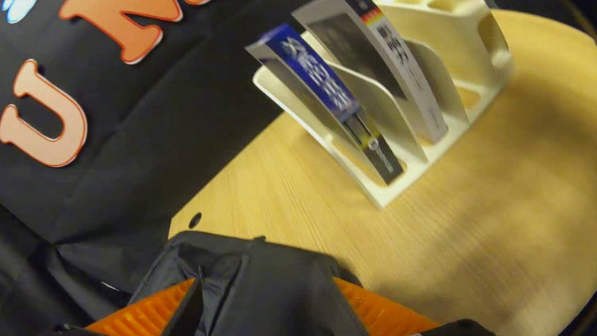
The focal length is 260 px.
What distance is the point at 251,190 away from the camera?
0.565 m

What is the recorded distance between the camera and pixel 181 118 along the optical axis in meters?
0.596

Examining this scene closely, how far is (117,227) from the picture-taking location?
0.715 meters

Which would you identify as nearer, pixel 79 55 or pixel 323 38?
pixel 323 38

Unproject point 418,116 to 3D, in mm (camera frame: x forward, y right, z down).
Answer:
(303, 159, -77)

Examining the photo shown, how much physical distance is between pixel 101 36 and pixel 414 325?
730mm

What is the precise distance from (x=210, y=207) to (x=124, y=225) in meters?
0.395

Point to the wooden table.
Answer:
(510, 207)

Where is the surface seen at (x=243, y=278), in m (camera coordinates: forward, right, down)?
(0.328, -0.075, 0.181)

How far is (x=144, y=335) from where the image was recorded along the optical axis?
0.219 feet

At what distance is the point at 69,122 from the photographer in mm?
471

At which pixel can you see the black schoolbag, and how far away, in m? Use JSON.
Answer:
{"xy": [255, 335], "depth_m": 0.241}

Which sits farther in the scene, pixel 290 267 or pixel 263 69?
pixel 263 69

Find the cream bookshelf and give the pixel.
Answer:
(447, 25)

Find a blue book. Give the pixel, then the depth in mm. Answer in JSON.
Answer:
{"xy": [326, 92], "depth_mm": 244}

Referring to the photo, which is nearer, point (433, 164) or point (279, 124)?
point (433, 164)

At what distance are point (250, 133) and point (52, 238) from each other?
95.3 centimetres

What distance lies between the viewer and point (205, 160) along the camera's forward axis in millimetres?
695

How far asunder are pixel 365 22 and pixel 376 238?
27.9 centimetres

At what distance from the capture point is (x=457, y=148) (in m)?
0.301

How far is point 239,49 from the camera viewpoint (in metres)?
0.545

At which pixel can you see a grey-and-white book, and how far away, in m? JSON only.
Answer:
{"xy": [391, 67], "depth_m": 0.261}
